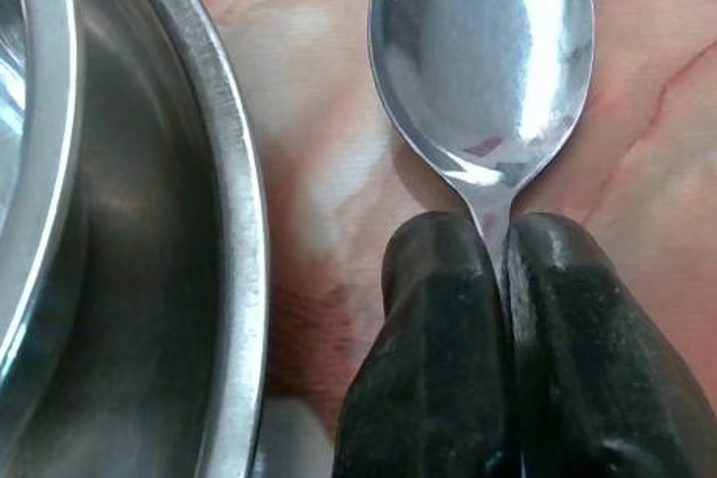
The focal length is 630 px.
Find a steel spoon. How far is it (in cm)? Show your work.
Location: (481, 22)
Opposite edges: (374, 77), (589, 77)
Span in pixels = 589 - 374 = 215 px
Actual span ≈ 4.2 cm
Depth = focal length × actual span / span in pixels = 630 × 4.2 / 215 = 12.3 cm
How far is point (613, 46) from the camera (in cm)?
12.1
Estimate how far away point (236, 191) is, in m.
0.083
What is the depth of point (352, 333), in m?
0.102
